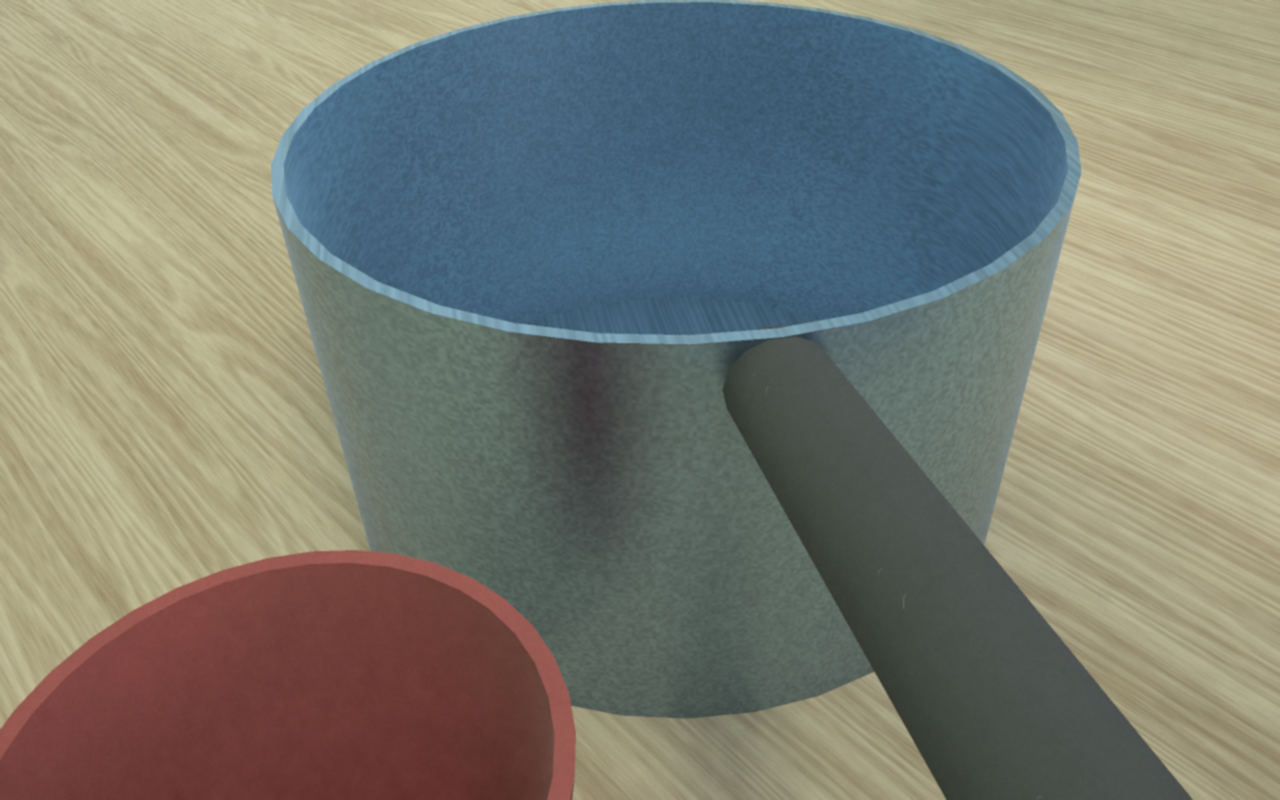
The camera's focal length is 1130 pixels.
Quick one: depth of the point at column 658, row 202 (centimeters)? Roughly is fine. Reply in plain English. Roughly 41 centimeters from the viewpoint.
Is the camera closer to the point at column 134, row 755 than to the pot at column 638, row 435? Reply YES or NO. YES.
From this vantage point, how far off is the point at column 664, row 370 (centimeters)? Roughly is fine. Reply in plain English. That's 21 centimeters.
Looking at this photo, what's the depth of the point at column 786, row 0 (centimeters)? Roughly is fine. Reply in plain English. The point at column 786, row 0 sits about 72 centimeters away.
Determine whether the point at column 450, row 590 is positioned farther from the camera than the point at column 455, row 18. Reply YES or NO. NO.
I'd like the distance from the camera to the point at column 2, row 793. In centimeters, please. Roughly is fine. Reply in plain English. It's roughly 16 centimeters from the lens.
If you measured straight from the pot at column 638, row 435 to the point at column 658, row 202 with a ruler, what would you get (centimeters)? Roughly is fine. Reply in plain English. It comes to 20 centimeters.
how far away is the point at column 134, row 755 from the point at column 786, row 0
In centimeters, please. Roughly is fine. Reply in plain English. 65 centimeters or so.
